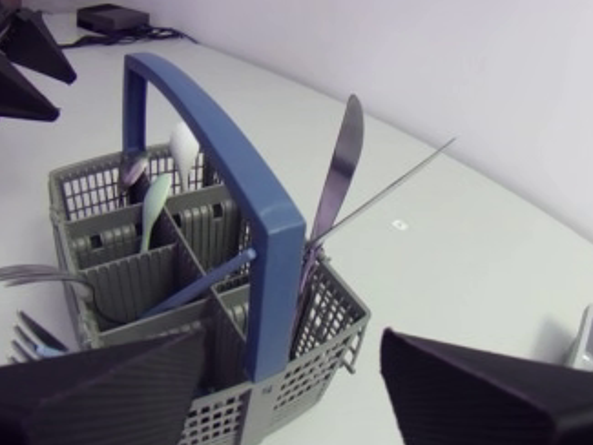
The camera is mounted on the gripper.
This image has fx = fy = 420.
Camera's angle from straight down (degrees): 51
